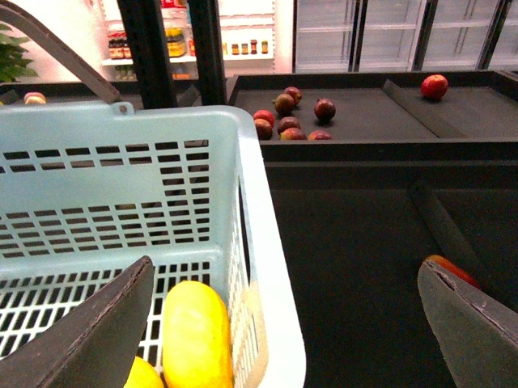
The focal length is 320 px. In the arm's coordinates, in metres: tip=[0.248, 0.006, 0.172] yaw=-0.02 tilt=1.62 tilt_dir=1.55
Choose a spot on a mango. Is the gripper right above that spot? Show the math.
Mango: pixel (197, 335)
Spot straight below the gripper: (283, 364)
Offset right in the picture ~ -0.064 m
Offset up in the picture ~ 0.103 m
Picture right, in the arm's axes = (cos(yaw), sin(yaw)) = (cos(-0.02), sin(-0.02)) = (1.000, -0.020)
Picture up, in the arm's axes = (-sin(yaw), cos(yaw)) = (0.020, 1.000)
Move = offset right * picture right + offset up * picture up = -0.064 * (1.000, -0.020) + 0.103 * (0.020, 1.000) = (-0.062, 0.104) m
Goal = tip + move = (0.248, 0.006) + (-0.062, 0.104) = (0.186, 0.110) m
Distance to move = sqrt((-0.062)**2 + 0.104**2) = 0.121 m
Lined up (within 0.02 m)? 0.121 >= 0.02, so no
